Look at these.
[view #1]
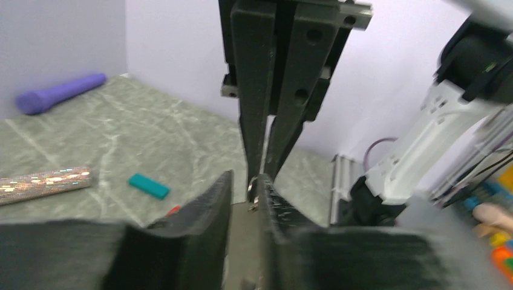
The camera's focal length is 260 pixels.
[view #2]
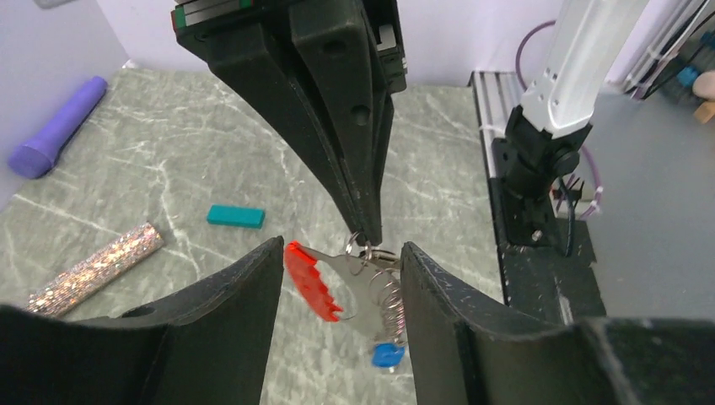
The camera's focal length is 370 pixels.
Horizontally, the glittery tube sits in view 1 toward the left.
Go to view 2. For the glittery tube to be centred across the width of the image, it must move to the right.
